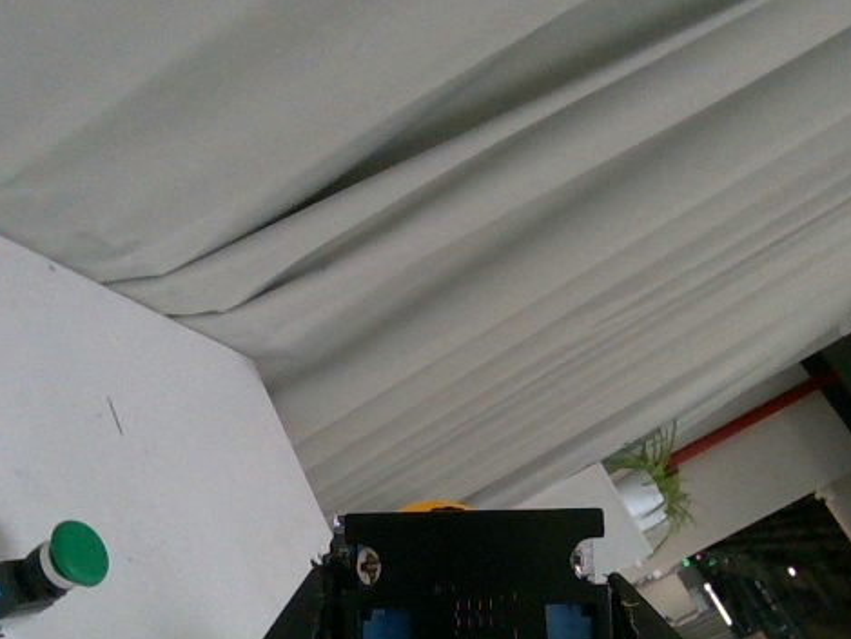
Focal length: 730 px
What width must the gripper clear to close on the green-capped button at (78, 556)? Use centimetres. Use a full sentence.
Edge to edge, the green-capped button at (78, 556) spans 3.0 centimetres.
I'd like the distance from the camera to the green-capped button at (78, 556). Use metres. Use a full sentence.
Along the camera's viewing axis, the green-capped button at (78, 556) is 0.380 metres out.
